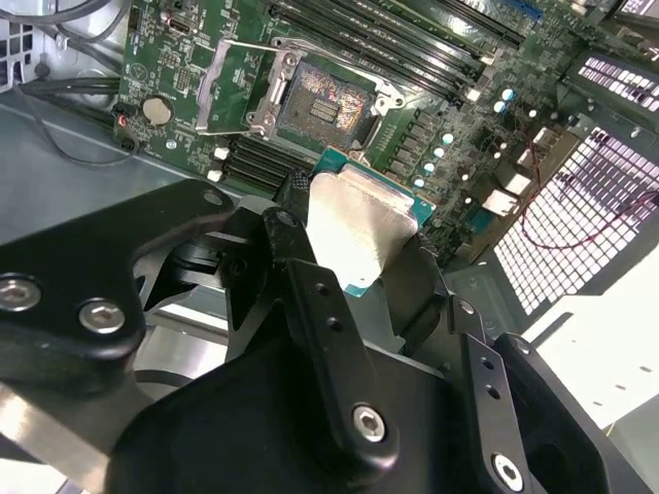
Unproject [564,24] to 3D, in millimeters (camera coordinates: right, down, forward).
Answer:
(154, -144, 263)

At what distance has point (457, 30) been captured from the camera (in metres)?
0.26

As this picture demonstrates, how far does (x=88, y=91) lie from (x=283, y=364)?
318 mm

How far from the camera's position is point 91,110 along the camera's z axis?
1.043 feet

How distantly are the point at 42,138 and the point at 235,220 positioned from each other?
0.27 meters

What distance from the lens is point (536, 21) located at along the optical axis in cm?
26.3

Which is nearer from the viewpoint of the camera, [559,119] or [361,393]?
[361,393]

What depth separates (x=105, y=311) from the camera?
0.204 feet

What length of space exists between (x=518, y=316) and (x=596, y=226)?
75 mm

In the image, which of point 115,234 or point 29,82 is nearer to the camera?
point 115,234

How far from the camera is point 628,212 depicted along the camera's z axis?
0.724ft

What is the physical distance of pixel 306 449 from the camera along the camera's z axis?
0.205 feet

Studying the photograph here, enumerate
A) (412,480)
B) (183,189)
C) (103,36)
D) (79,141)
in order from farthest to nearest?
1. (79,141)
2. (103,36)
3. (183,189)
4. (412,480)

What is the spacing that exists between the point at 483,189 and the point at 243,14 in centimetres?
21.4

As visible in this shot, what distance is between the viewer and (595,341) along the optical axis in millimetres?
463

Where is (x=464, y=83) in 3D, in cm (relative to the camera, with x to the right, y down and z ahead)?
(9.4, -11.1, 27.9)

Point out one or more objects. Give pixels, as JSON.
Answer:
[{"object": "cpu cover", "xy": [211, 84]}]

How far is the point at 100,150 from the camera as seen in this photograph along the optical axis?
30.6 cm
